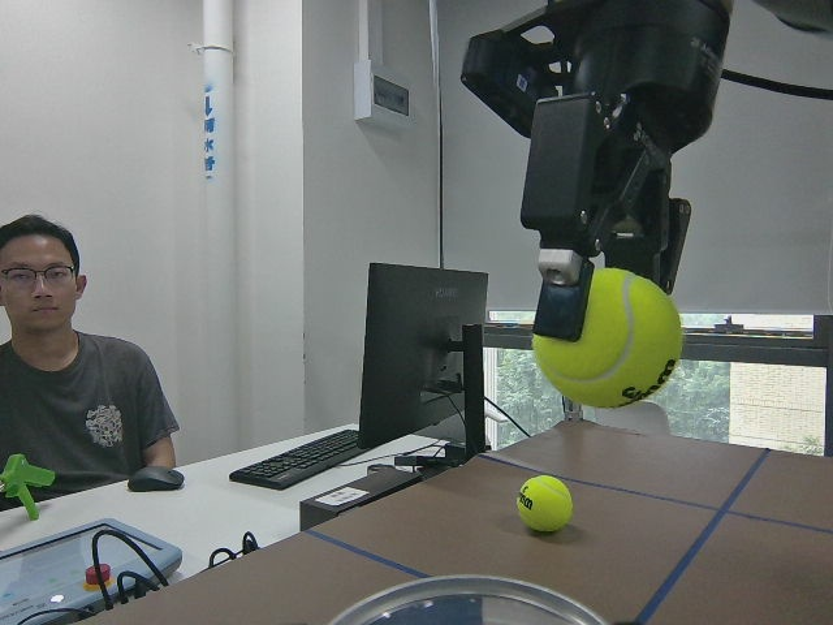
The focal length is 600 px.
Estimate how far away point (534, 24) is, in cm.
33.7
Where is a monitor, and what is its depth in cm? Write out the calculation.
Pixel: (426, 311)
Opposite edges: (422, 428), (432, 269)
Apparent size = √((432 − 422)² + (428 − 269)²) = 159 px
Real size ≈ 31.4 cm
Depth = focal length × real size / apparent size = 600 × 31.4 / 159 = 118.5 cm
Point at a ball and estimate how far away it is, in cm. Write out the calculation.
Pixel: (626, 352)
Opposite edges: (565, 396), (662, 290)
Apparent size = √((662 − 565)² + (396 − 290)²) = 144 px
Real size ≈ 6.6 cm
Depth = focal length × real size / apparent size = 600 × 6.6 / 144 = 27.5 cm
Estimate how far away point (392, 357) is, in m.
1.073
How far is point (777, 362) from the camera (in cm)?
238.2
